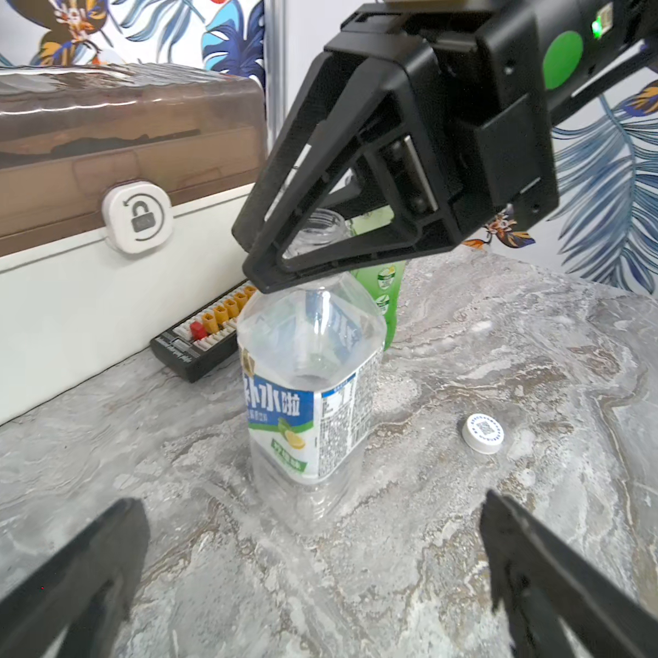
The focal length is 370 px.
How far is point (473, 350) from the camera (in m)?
0.406
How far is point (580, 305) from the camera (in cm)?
49.2
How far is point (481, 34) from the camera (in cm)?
10.8
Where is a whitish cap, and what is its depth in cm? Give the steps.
Pixel: (485, 434)
Endpoints: (461, 427), (504, 440)
Size in pixels = √((504 − 461)² + (440 − 427)²) = 45 px
True size ≈ 3.5 cm
Distance from the camera = focal length × true size / size in pixels = 370 × 3.5 / 45 = 28.8 cm
